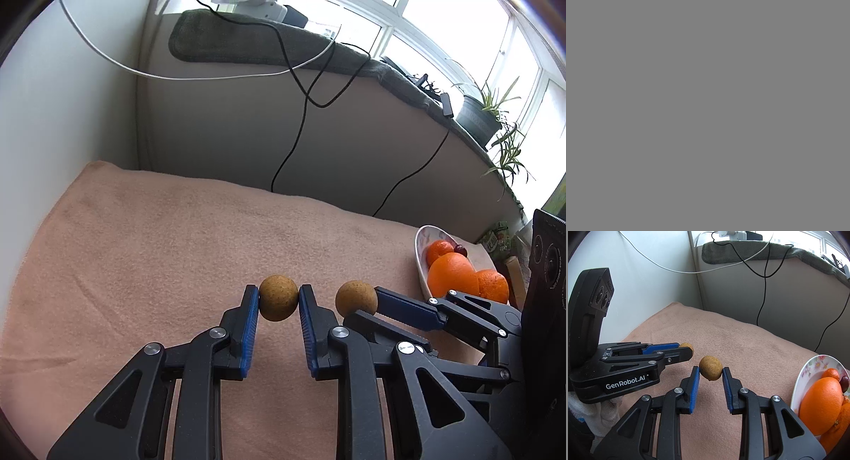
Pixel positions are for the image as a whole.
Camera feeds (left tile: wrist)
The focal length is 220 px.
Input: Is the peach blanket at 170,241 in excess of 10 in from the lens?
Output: no
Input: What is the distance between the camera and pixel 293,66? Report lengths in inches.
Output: about 9 in
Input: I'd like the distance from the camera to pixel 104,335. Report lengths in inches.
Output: about 4 in
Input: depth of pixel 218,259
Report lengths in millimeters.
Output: about 165 mm
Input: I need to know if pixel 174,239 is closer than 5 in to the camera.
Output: no
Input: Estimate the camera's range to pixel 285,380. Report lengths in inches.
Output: about 5 in
